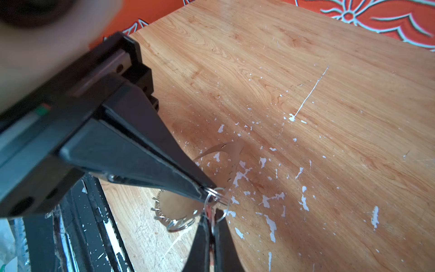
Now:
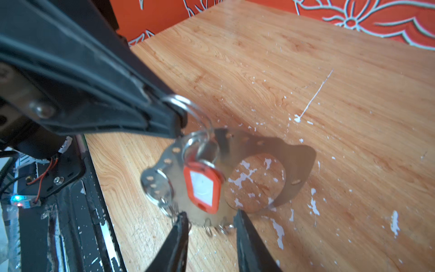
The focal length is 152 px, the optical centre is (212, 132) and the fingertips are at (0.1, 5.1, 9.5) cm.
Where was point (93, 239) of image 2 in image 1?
[98, 236]
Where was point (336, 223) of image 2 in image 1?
[323, 218]
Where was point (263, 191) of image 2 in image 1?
[258, 189]
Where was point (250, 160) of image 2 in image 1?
[246, 160]
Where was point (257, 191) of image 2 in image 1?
[252, 189]
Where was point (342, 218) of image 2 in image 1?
[329, 213]
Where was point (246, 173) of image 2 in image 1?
[242, 172]
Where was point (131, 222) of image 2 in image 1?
[134, 219]
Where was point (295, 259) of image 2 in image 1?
[286, 251]
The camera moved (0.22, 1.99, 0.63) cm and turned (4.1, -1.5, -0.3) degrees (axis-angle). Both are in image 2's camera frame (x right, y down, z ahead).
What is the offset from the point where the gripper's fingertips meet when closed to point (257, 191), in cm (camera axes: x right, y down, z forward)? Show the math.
Same point in image 1: (252, 189)
Lens distortion: small
Corrected for the turn = (252, 189) rotated by (-4.1, 1.5, 0.3) degrees = (257, 202)
Shift in y = 202 - 191 = 11 px
Pixels from centre = 202 - 132 = 70 px
Depth = (focal length × move down - pixels from centre × move ahead) / shift = (152 × 1.99 - 70 × 0.63) / 11 = (302.48 - 44.1) / 11 = 258.38 / 11 = 23.5 cm
Right of the camera ≈ 6.9 cm
Down from the camera ≈ 8.4 cm
From the fingertips = (right, down, depth) - fingertips = (6.9, 8.4, 23.5) - (0.1, 5.1, 9.5) = (6.8, 3.3, 14.0) cm
Between the fingers? no
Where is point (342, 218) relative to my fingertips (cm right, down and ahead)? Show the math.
Same point in image 1: (329, 213)
Lens distortion: small
Corrected for the turn = (329, 213) rotated by (-4.1, 1.5, 0.3) degrees = (340, 230)
Shift in y = 230 - 218 = 12 px
Pixels from centre = 230 - 132 = 98 px
Depth = (focal length × move down - pixels from centre × move ahead) / shift = (152 × 1.99 - 98 × 0.63) / 12 = (302.48 - 61.74) / 12 = 240.74 / 12 = 20.1 cm
Right of the camera ≈ 17.1 cm
Down from the camera ≈ 10.6 cm
From the fingertips = (right, down, depth) - fingertips = (17.1, 10.6, 20.1) - (0.1, 5.1, 9.5) = (17.0, 5.5, 10.6) cm
Between the fingers? no
